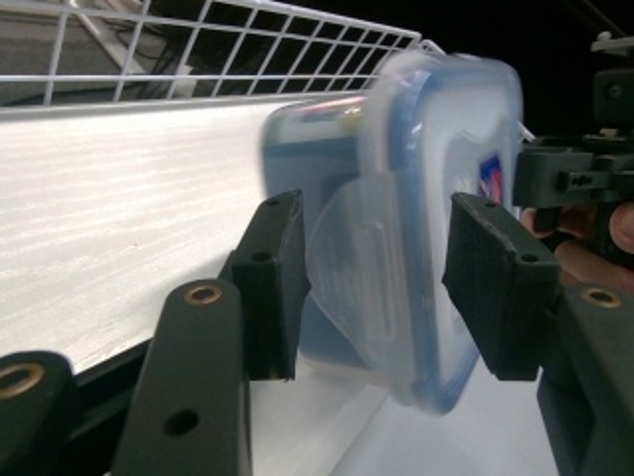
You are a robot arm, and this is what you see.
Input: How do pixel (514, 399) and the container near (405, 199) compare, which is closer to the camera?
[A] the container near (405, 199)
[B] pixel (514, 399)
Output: [A]
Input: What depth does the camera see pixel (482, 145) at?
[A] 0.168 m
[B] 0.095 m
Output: [A]
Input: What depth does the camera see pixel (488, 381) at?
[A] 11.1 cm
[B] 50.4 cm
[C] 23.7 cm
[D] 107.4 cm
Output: [B]
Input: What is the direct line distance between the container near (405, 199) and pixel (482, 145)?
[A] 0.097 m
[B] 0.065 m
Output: [B]
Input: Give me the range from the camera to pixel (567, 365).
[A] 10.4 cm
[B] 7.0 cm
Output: [B]
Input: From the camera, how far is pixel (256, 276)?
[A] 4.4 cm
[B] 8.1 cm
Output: [B]
